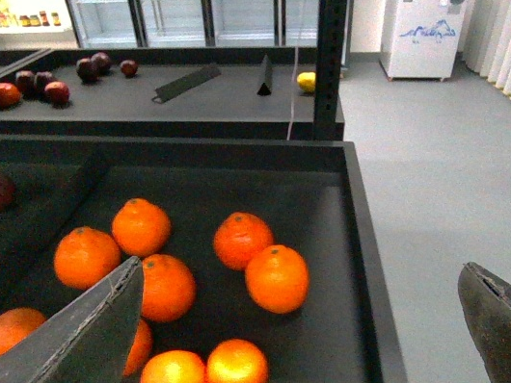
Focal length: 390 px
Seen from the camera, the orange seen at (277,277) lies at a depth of 53.1 centimeters.
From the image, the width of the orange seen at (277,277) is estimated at 9.3 centimeters.
